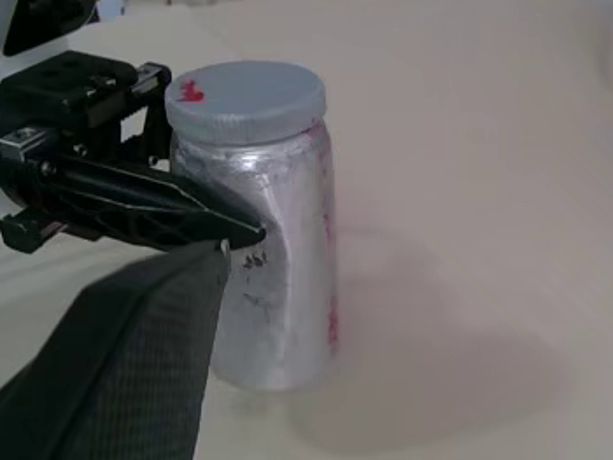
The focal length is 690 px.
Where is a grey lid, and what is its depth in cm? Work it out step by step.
Pixel: (246, 102)
Opposite edges: (167, 104), (324, 104)
Size in pixels = 324 - 167 = 157 px
Real size ≈ 5.3 cm
Distance = focal length * real size / size in pixels = 690 * 5.3 / 157 = 23.3 cm
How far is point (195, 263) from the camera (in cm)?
8.9
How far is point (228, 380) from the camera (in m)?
0.285
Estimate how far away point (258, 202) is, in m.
0.238
